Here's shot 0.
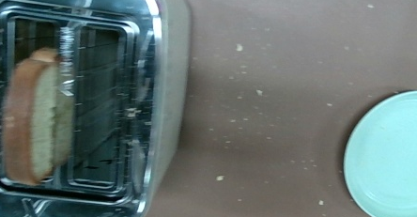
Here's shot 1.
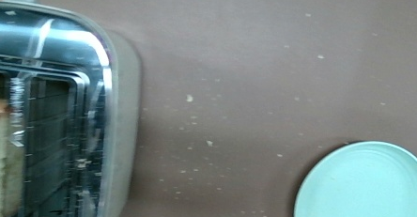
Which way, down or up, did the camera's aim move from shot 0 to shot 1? Up
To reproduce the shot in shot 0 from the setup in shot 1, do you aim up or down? Down
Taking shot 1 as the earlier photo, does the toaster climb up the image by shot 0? Yes
